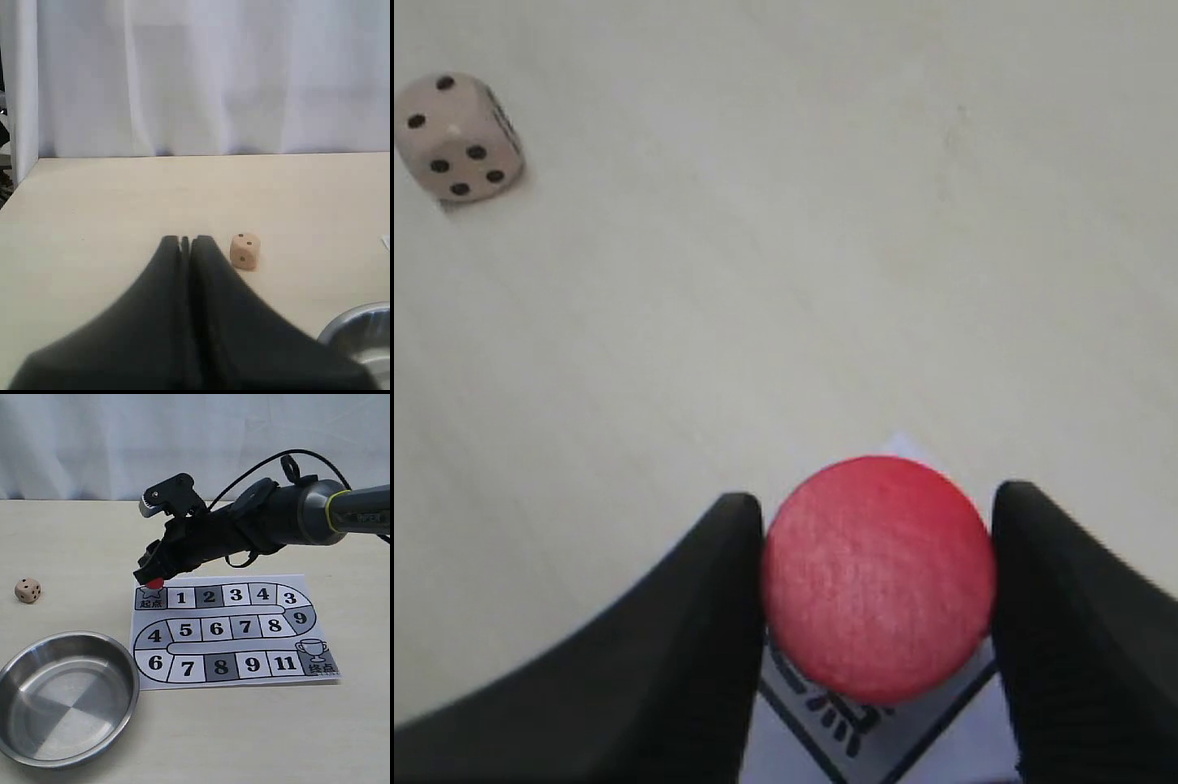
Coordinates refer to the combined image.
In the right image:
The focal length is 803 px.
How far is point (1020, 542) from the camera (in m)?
0.100
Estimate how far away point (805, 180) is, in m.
0.262
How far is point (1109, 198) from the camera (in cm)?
24.9
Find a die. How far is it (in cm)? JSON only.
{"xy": [456, 135], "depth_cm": 24.8}
